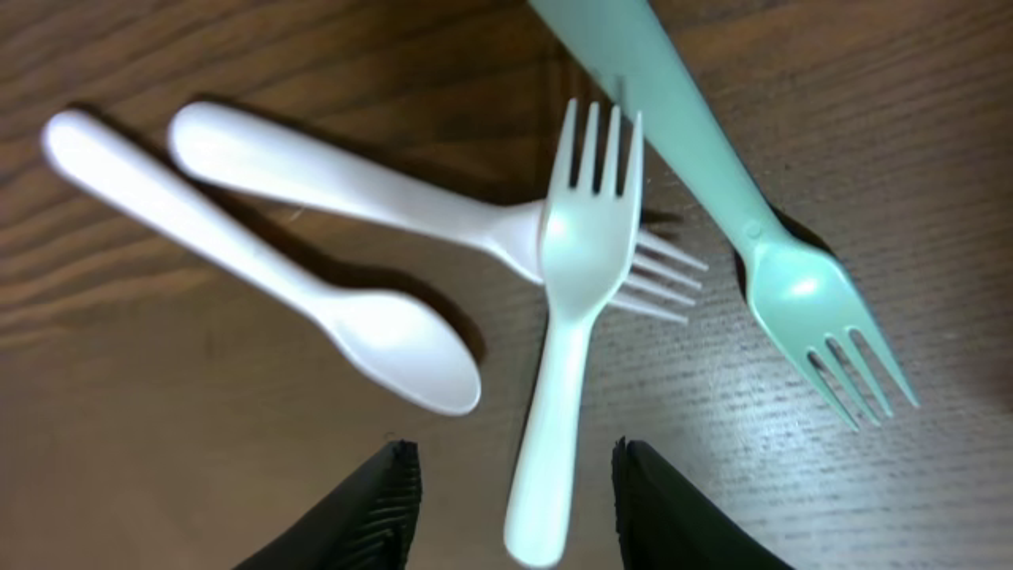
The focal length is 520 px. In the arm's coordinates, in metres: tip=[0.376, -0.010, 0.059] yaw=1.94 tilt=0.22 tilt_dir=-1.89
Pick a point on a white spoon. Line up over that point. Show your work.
White spoon: at (391, 334)
Going straight down, the gripper lands at: (541, 333)
Error right in the image ≈ -0.048 m
Error up in the image ≈ -0.004 m
Image right, in the arm's axes = (cos(yaw), sin(yaw)) = (cos(1.94), sin(1.94)) = (-0.361, 0.933)
Image up, in the arm's axes = (-sin(yaw), cos(yaw)) = (-0.933, -0.361)
Move = error right · image right + error up · image up = -0.048 · (-0.361, 0.933) + (-0.004) · (-0.933, -0.361) = (0.021, -0.043) m
New position = tip + move = (0.376, -0.010) + (0.021, -0.043) = (0.397, -0.053) m
Length of the move = √(0.021² + (-0.043)²) = 0.048 m
Lined up before moving (within 0.02 m)? 0.048 ≥ 0.02, so no
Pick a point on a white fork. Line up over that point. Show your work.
White fork: at (238, 151)
Going straight down, the gripper lands at: (541, 333)
Error right in the image ≈ -0.092 m
Error up in the image ≈ 0.052 m
Image right, in the arm's axes = (cos(yaw), sin(yaw)) = (cos(1.94), sin(1.94)) = (-0.361, 0.933)
Image up, in the arm's axes = (-sin(yaw), cos(yaw)) = (-0.933, -0.361)
Move = error right · image right + error up · image up = -0.092 · (-0.361, 0.933) + 0.052 · (-0.933, -0.361) = (-0.015, -0.105) m
New position = tip + move = (0.376, -0.010) + (-0.015, -0.105) = (0.361, -0.115) m
Length of the move = √((-0.015)² + (-0.105)²) = 0.106 m
Lined up before moving (within 0.02 m)? 0.106 ≥ 0.02, so no
